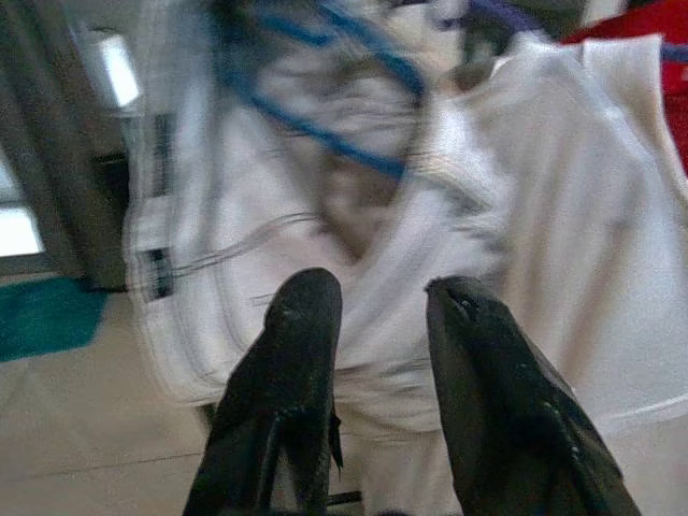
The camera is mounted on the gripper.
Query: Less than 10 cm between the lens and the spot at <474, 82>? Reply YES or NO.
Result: NO
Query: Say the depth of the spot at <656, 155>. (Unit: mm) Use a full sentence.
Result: The spot at <656, 155> sits 216 mm from the camera.
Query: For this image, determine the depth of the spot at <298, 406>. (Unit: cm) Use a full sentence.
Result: Seen from the camera, the spot at <298, 406> lies at a depth of 6.2 cm.
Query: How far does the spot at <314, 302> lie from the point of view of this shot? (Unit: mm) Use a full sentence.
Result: Relative to the camera, the spot at <314, 302> sits at a depth of 83 mm.
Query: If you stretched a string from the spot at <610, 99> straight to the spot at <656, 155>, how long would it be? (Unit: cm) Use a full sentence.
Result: The distance of the spot at <610, 99> from the spot at <656, 155> is about 3.6 cm.
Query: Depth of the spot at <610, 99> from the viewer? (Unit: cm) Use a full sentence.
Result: From the lens, the spot at <610, 99> is about 21.9 cm away.
